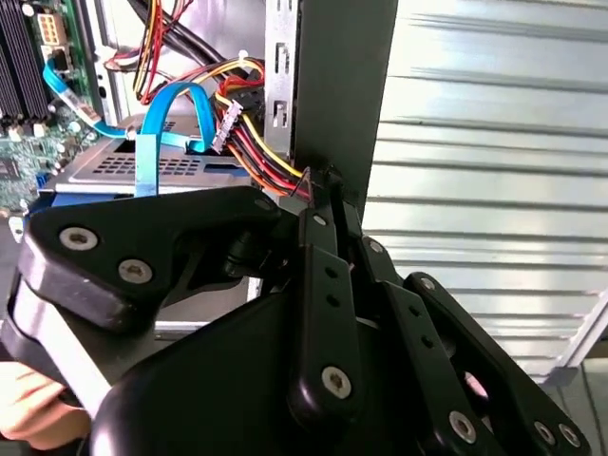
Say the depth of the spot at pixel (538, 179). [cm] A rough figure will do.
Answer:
approximately 38 cm
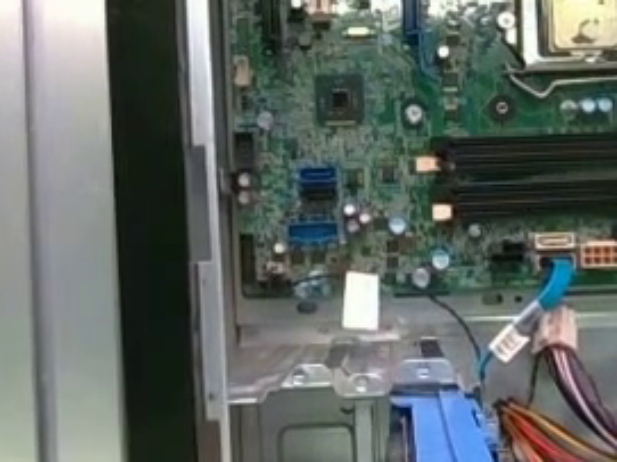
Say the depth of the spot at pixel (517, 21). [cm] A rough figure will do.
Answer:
approximately 39 cm
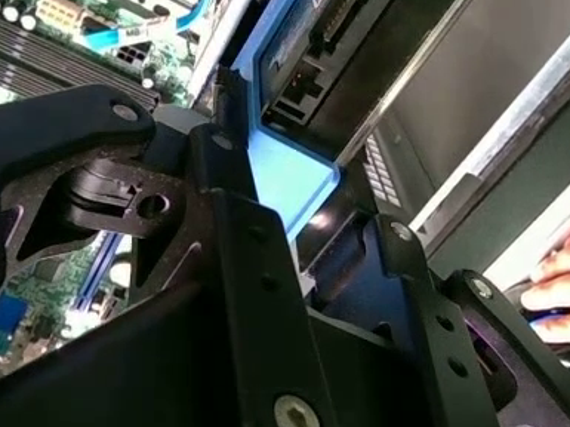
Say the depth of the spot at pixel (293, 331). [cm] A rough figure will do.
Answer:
approximately 8 cm
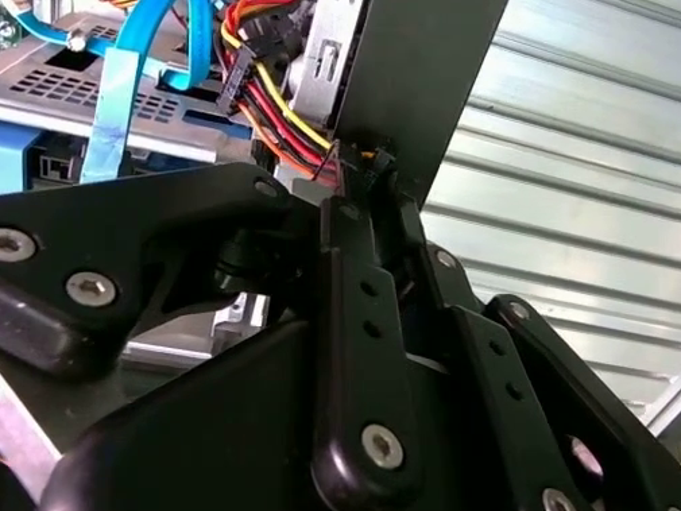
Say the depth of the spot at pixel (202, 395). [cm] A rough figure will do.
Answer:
approximately 7 cm
